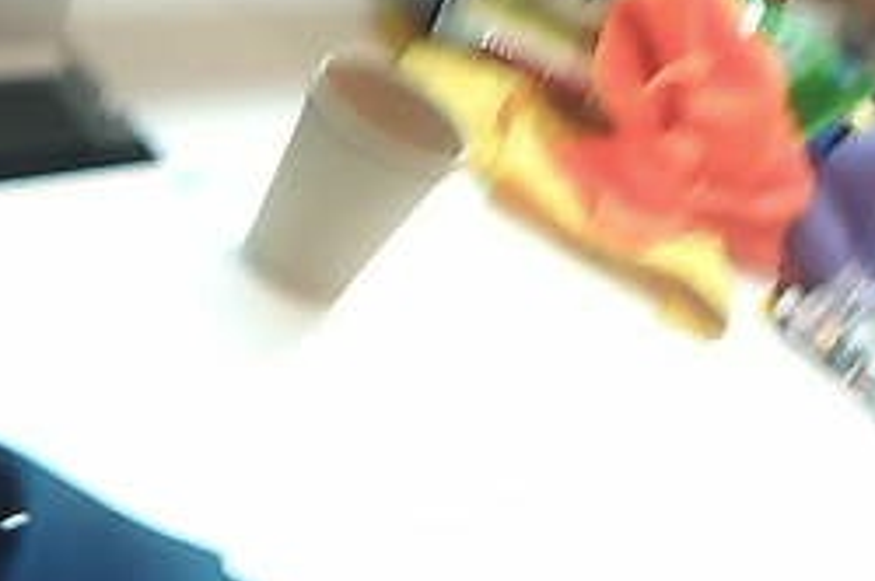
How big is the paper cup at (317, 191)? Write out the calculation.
Actual span ≈ 11.1 cm
Edges: (252, 266), (412, 85)
Span in pixels = √((412 − 252)² + (266 − 85)²) = 242 px
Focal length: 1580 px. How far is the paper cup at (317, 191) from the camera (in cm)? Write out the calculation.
Distance = focal length × actual span ÷ span in pixels = 1580 × 11.1 ÷ 242 = 72.5 cm
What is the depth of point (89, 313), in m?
0.653
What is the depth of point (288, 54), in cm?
89.9
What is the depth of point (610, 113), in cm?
93.2
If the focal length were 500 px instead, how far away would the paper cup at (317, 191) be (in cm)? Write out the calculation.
Distance = focal length × actual span ÷ span in pixels = 500 × 11.1 ÷ 242 = 22.9 cm
